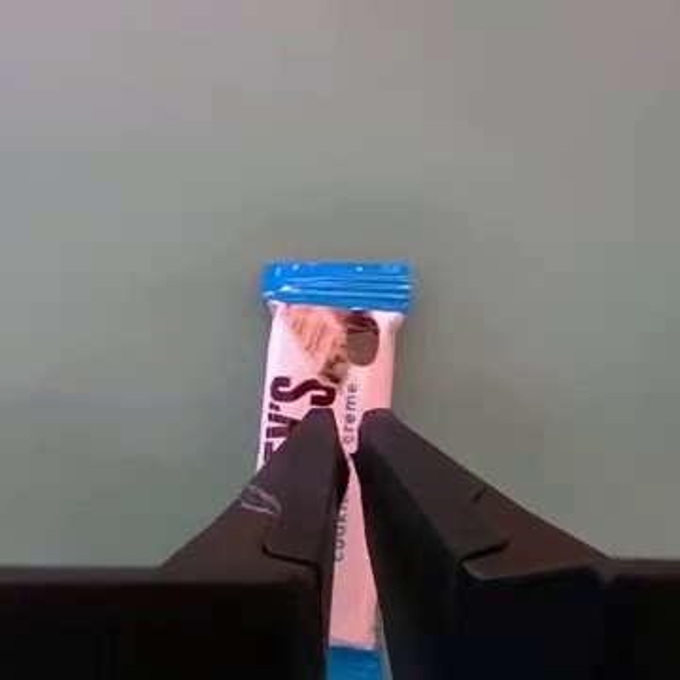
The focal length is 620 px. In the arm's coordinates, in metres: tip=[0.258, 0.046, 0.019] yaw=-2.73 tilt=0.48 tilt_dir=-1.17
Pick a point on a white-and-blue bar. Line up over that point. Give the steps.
White-and-blue bar: pixel (337, 340)
Going straight down, the gripper lands at: (342, 437)
Offset right in the picture ≈ -0.003 m
Offset up in the picture ≈ 0.021 m
Picture right, in the arm's axes = (cos(yaw), sin(yaw)) = (cos(-2.73), sin(-2.73)) = (-0.916, -0.400)
Picture up, in the arm's axes = (-sin(yaw), cos(yaw)) = (0.400, -0.916)
Move = offset right × picture right + offset up × picture up = -0.003 × (-0.916, -0.400) + 0.021 × (0.400, -0.916) = (0.011, -0.018) m
Target = tip + move = (0.258, 0.046) + (0.011, -0.018) = (0.269, 0.028) m
Length of the move = √(0.011² + (-0.018)²) = 0.021 m
Lined up before the move (within 0.02 m)? 0.021 ≥ 0.02, so no
